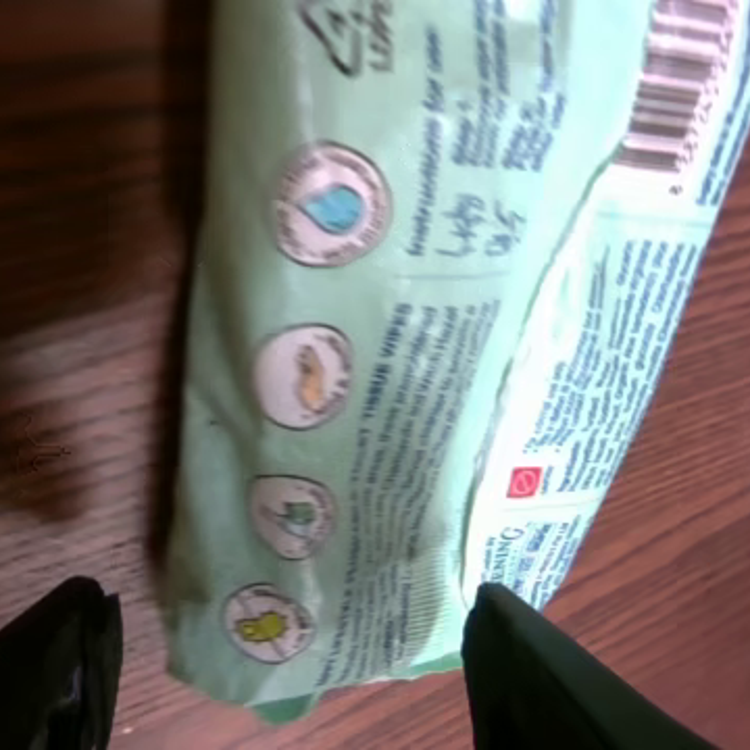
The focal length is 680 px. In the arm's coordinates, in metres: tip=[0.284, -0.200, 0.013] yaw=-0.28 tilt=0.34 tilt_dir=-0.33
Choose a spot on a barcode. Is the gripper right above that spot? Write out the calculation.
Barcode: pixel (678, 63)
Going straight down, the gripper lands at: (272, 615)
Error right in the image ~ 0.050 m
Error up in the image ~ 0.071 m
Image right, in the arm's axes = (cos(yaw), sin(yaw)) = (cos(-0.28), sin(-0.28)) = (0.961, -0.276)
Image up, in the arm's axes = (-sin(yaw), cos(yaw)) = (0.276, 0.961)
Move = error right * image right + error up * image up = 0.050 * (0.961, -0.276) + 0.071 * (0.276, 0.961) = (0.068, 0.054) m
Target = tip + move = (0.284, -0.200) + (0.068, 0.054) = (0.352, -0.146) m
Length of the move = sqrt(0.068**2 + 0.054**2) = 0.087 m
Lined up (within 0.02 m)? 0.087 >= 0.02, so no
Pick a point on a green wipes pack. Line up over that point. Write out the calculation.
Green wipes pack: pixel (473, 157)
Going straight down, the gripper lands at: (272, 615)
Error right in the image ~ 0.021 m
Error up in the image ~ 0.062 m
Image right, in the arm's axes = (cos(yaw), sin(yaw)) = (cos(-0.28), sin(-0.28)) = (0.961, -0.276)
Image up, in the arm's axes = (-sin(yaw), cos(yaw)) = (0.276, 0.961)
Move = error right * image right + error up * image up = 0.021 * (0.961, -0.276) + 0.062 * (0.276, 0.961) = (0.037, 0.054) m
Target = tip + move = (0.284, -0.200) + (0.037, 0.054) = (0.321, -0.146) m
Length of the move = sqrt(0.037**2 + 0.054**2) = 0.065 m
Lined up already (within 0.02 m)? 0.065 >= 0.02, so no
